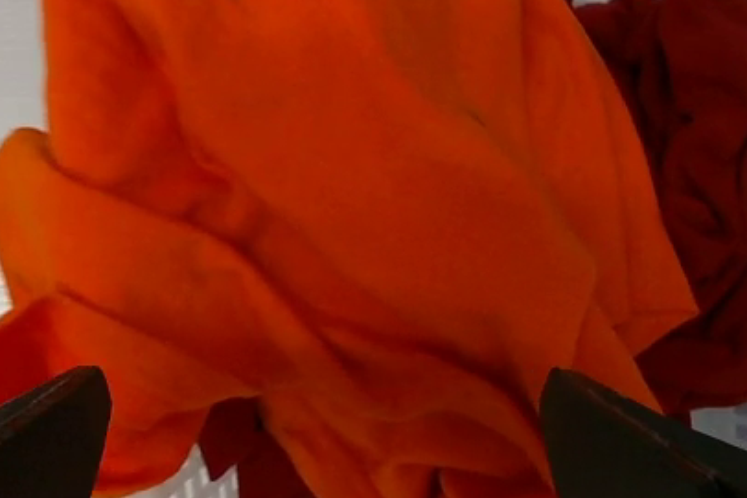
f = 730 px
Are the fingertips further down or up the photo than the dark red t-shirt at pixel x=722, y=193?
down
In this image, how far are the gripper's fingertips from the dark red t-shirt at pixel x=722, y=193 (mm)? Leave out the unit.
182
